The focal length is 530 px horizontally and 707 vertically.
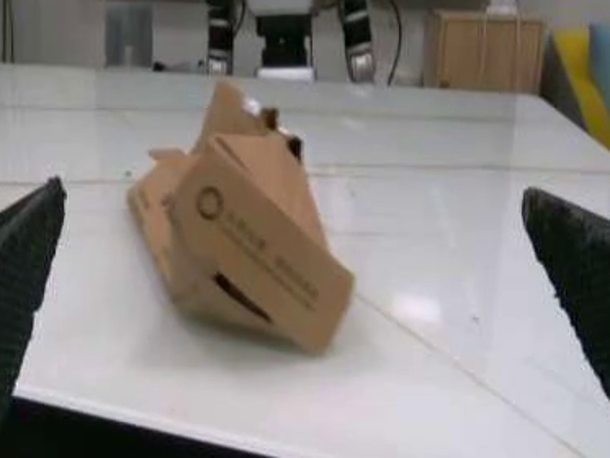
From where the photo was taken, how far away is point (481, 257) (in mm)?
389

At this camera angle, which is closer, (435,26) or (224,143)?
(224,143)

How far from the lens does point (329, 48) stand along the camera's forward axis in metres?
2.374

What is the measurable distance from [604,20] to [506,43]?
0.477 m

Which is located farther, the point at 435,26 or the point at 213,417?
the point at 435,26

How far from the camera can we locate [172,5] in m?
2.486

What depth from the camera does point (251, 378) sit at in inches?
10.19

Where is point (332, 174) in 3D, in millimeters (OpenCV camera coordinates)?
(25, -40, 520)

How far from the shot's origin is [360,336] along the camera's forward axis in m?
0.297

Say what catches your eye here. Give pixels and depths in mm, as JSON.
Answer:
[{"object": "cardboard", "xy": [241, 226], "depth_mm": 260}]

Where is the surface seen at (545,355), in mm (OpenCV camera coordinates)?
(123, 49, 295)

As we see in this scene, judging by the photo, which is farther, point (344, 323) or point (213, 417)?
point (344, 323)

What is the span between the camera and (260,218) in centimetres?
26.1

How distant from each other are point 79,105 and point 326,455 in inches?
25.37

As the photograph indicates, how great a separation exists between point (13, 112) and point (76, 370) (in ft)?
1.790

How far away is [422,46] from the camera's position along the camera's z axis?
2384mm

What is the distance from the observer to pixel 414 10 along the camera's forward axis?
7.718ft

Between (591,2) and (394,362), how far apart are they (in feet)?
7.836
